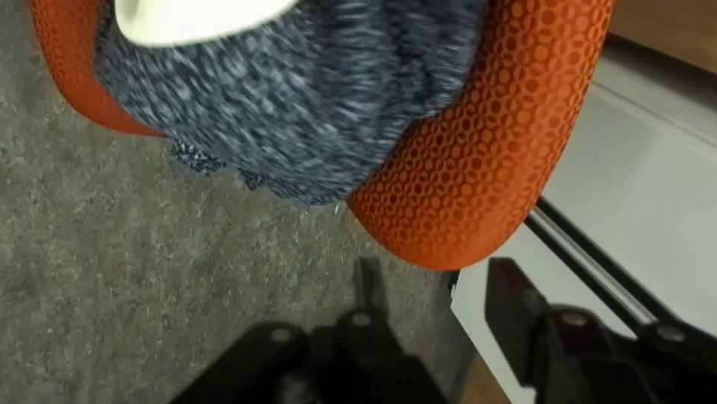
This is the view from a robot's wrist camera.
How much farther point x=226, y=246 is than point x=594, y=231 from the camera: 0.41 m.
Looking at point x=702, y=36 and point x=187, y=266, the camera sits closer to point x=702, y=36.
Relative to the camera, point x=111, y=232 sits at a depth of 1.55 m.
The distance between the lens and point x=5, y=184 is 1.39 m.
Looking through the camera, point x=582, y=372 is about 0.10 m away.
